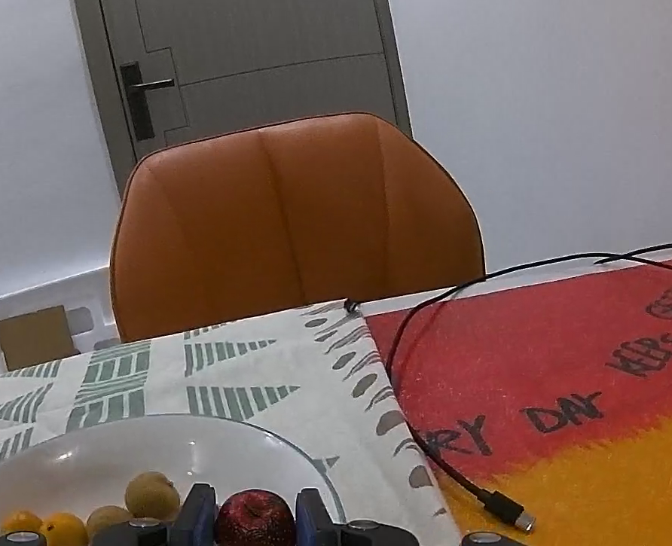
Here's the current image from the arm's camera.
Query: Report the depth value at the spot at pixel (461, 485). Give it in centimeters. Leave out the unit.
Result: 25.0
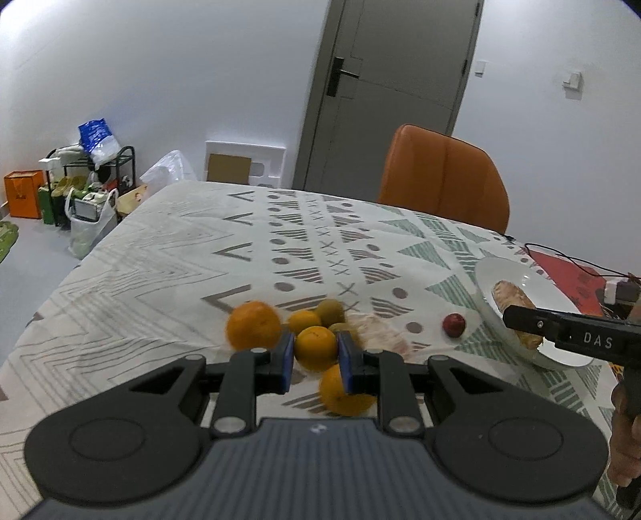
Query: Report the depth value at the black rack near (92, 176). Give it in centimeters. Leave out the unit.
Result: 133.0
